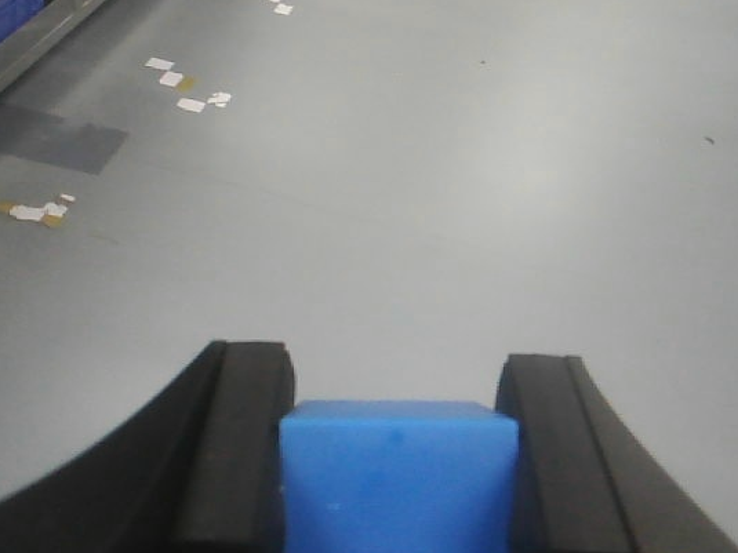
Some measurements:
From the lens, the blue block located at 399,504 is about 0.106 m away.
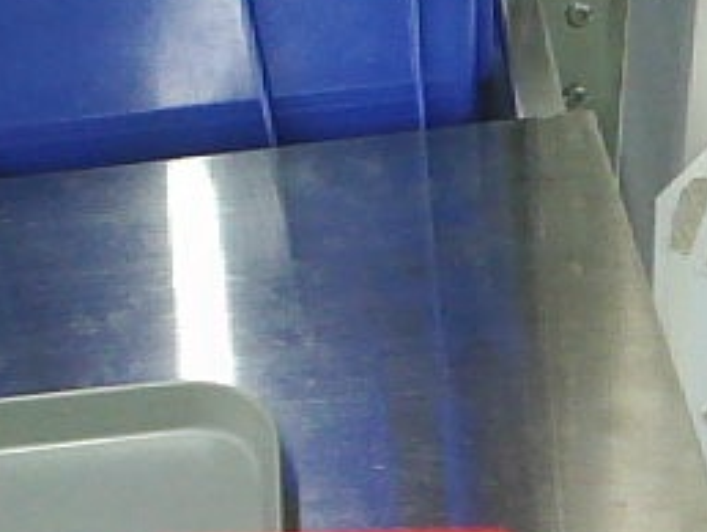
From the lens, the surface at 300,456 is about 0.432 m away.
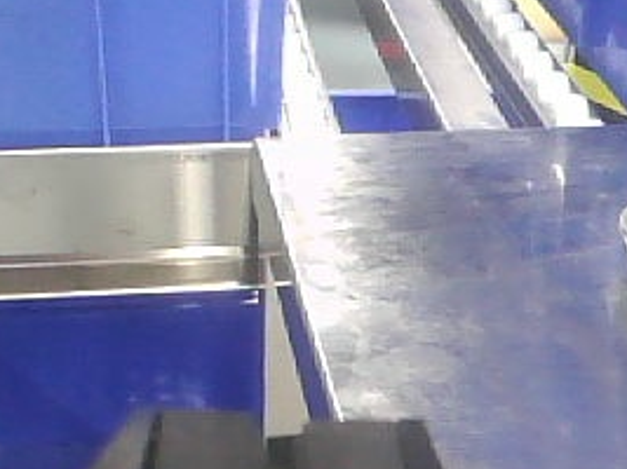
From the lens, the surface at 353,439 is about 0.114 m away.
